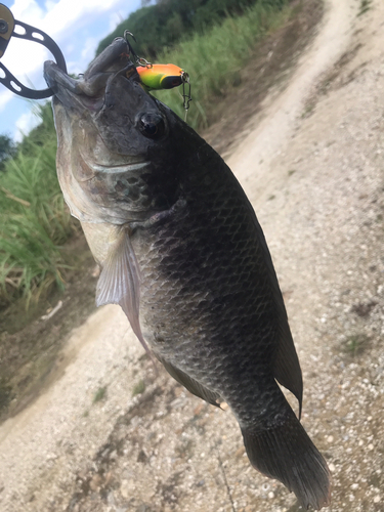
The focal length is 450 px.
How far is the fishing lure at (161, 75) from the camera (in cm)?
26.1
